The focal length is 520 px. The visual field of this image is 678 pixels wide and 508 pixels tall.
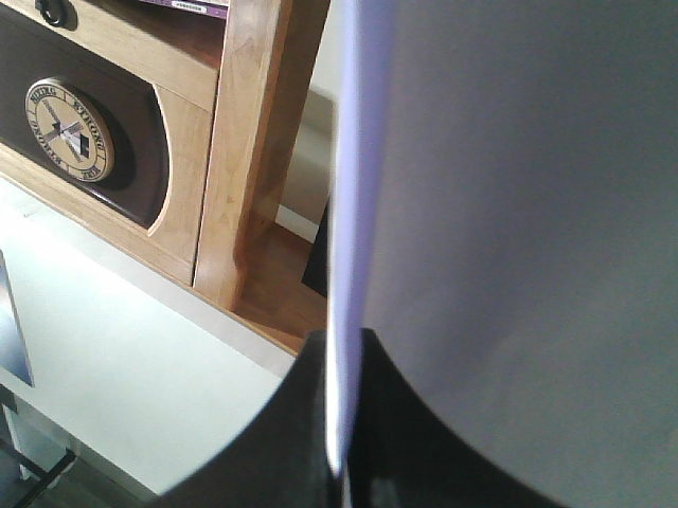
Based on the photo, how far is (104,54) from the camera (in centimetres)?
54.7

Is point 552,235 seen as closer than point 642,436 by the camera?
Yes

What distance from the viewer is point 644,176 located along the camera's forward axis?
20.4cm

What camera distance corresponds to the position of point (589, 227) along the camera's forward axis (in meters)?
0.22

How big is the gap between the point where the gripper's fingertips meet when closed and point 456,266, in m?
0.12

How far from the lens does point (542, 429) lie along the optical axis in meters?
0.27

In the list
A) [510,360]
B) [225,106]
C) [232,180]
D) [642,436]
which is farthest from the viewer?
[232,180]

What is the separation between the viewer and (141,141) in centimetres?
60.8

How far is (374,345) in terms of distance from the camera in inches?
4.22

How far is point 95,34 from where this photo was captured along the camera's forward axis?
53.4 centimetres

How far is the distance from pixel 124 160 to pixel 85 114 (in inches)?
2.59

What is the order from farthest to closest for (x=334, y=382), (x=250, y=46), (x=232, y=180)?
1. (x=232, y=180)
2. (x=250, y=46)
3. (x=334, y=382)

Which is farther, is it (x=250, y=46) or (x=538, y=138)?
(x=250, y=46)

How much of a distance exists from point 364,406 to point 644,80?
0.18 m

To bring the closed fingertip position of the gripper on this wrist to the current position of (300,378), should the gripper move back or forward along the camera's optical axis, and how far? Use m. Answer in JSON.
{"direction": "back", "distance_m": 0.027}

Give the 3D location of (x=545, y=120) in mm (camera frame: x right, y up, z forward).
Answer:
(77, 44, 197)

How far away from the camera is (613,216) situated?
21.1 cm

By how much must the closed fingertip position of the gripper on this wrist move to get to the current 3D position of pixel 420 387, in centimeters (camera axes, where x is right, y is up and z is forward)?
(4.1, -4.5, 14.4)

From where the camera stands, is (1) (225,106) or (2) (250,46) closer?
(2) (250,46)

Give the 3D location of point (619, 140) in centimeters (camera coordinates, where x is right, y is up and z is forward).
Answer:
(10.4, 3.7, 19.7)

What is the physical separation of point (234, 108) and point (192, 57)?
0.198 ft

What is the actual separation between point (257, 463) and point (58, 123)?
692 mm

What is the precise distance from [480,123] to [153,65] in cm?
42.6

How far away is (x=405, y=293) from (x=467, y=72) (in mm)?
110

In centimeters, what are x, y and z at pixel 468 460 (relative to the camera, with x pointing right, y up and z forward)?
(1.7, -3.0, 7.1)

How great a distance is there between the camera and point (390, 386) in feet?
0.30

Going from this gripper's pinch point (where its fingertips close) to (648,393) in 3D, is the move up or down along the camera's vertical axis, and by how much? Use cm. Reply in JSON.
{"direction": "down", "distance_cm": 4.0}
